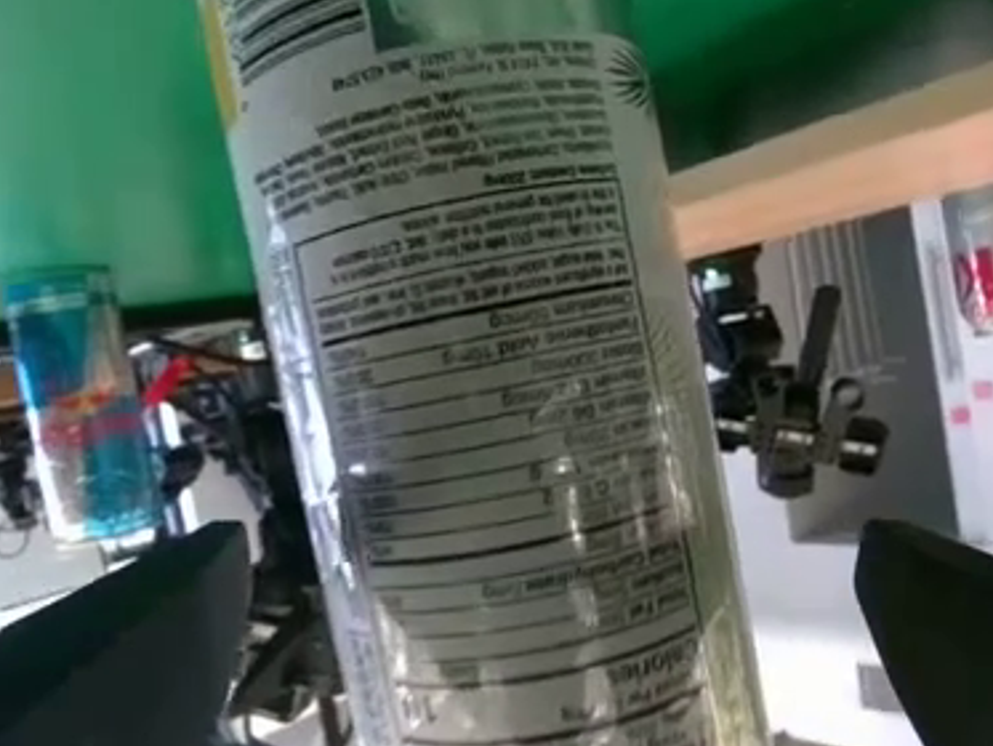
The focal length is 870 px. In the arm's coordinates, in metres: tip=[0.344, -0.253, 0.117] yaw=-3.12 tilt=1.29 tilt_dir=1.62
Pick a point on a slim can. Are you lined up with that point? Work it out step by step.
Slim can: at (472, 478)
Going straight down, the gripper lands at: (526, 58)
Gap right in the picture ~ -0.011 m
Gap up in the picture ~ 0.010 m, ignoring height (the point only appears below the landing spot because of the viewpoint)
Picture right, in the arm's axes = (cos(yaw), sin(yaw)) = (cos(-3.12), sin(-3.12)) = (-1.000, -0.022)
Picture up, in the arm's axes = (-sin(yaw), cos(yaw)) = (0.022, -1.000)
Move = gap right * picture right + gap up * picture up = -0.011 * (-1.000, -0.022) + 0.010 * (0.022, -1.000) = (0.011, -0.010) m
Goal = tip + move = (0.344, -0.253) + (0.011, -0.010) = (0.355, -0.263) m
Distance to move = sqrt(0.011**2 + (-0.010)**2) = 0.015 m
Lined up (within 0.02 m)? 0.015 < 0.02, so yes
